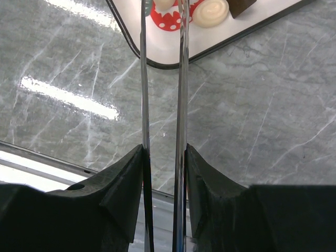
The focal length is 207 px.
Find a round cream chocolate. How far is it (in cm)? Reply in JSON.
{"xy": [212, 11], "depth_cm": 21.3}
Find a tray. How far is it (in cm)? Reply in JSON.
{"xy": [173, 39], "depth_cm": 22.5}
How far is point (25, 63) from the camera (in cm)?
22.6
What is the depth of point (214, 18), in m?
0.215
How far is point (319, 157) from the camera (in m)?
0.270
